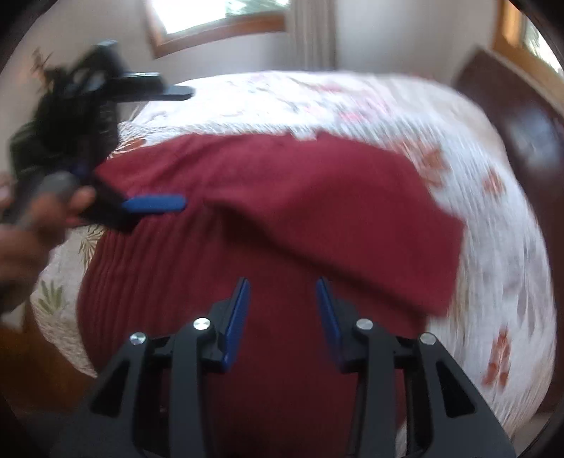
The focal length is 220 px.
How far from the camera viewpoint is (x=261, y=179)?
0.238m

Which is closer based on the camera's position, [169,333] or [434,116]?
[169,333]

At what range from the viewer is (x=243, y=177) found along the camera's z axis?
0.243 m

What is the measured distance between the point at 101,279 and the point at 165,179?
0.551 feet

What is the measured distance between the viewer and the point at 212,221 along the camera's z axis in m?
0.216

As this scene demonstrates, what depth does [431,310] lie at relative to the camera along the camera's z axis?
7.16 inches

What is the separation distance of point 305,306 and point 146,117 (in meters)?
1.295

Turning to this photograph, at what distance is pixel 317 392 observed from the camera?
14.4 centimetres

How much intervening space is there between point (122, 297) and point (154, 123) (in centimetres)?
105.2

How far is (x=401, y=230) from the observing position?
218 millimetres

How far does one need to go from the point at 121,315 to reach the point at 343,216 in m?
0.270

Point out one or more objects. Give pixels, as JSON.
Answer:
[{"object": "bed", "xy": [501, 225]}]

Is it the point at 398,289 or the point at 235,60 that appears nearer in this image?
the point at 398,289

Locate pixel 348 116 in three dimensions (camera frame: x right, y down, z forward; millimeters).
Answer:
(257, -434, 738)

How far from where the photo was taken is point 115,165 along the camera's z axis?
327 mm

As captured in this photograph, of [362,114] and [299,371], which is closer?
[299,371]

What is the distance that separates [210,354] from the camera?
0.063m

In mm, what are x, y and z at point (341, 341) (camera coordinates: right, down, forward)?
(22, 42, 72)
